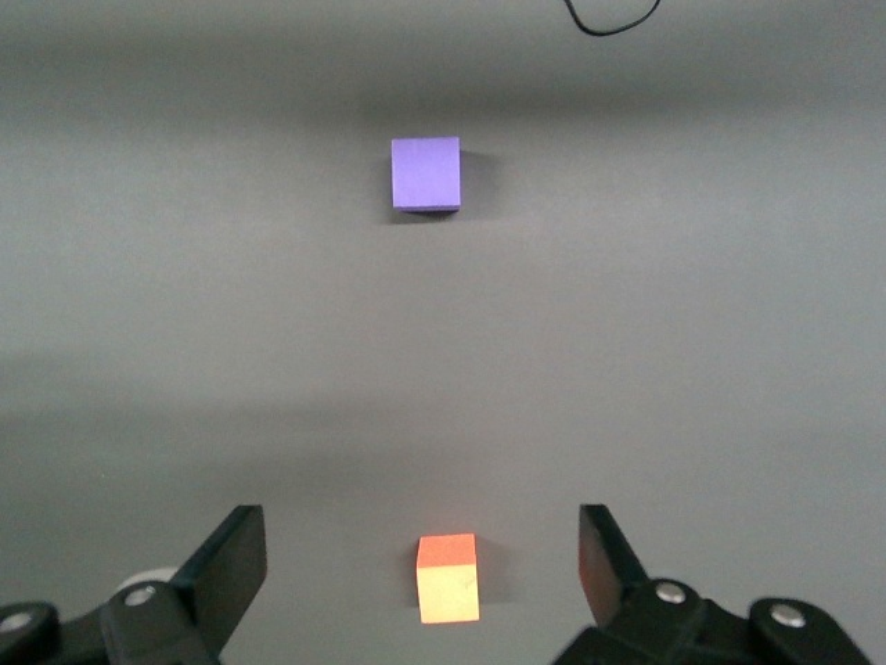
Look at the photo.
Question: How much jaw opening does the purple block at x=425, y=165 require in cm? Answer in a sentence.
Answer: A gripper closing on the purple block at x=425, y=165 needs an opening of about 6.1 cm.

